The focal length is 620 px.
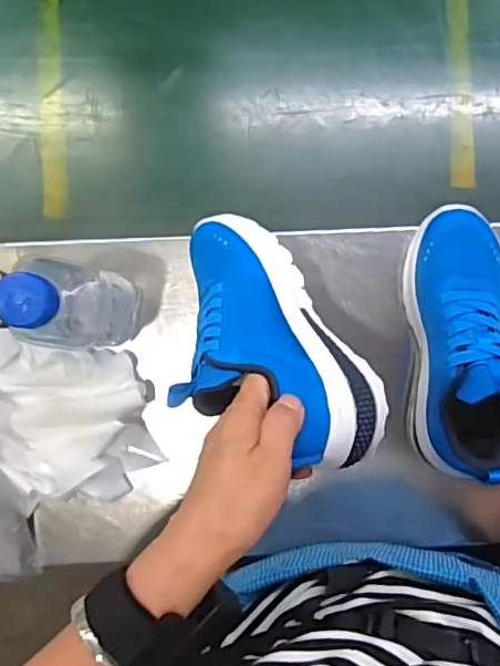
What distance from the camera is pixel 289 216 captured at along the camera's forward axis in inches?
20.99

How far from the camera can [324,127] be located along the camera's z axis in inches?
20.94

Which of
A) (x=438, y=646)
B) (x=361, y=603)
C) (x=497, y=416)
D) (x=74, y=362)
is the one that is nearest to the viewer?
(x=438, y=646)

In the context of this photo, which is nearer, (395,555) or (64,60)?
(395,555)

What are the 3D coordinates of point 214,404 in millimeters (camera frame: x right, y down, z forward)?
(-21, 43, 376)

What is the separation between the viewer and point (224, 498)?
0.990 feet

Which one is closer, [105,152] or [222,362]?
[222,362]

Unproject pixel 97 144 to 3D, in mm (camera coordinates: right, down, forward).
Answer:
(-127, -159, 543)

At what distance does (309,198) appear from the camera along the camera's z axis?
533 millimetres

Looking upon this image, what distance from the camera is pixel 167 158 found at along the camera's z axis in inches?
21.32

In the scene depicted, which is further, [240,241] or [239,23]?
[239,23]

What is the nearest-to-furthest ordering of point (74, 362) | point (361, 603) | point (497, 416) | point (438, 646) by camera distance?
point (438, 646)
point (361, 603)
point (497, 416)
point (74, 362)

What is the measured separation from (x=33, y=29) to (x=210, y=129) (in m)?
0.170

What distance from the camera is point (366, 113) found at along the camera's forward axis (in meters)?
0.530

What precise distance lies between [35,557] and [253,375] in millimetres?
282

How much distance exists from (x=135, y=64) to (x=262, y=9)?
0.390ft

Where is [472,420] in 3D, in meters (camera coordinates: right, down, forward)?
(0.162, 0.064, 0.434)

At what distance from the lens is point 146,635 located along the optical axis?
294 millimetres

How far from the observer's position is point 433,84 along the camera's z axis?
1.729 ft

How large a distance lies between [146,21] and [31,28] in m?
0.097

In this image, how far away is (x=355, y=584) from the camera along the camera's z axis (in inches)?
14.97

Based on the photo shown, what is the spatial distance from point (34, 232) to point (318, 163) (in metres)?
0.247

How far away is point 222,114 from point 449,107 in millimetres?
195
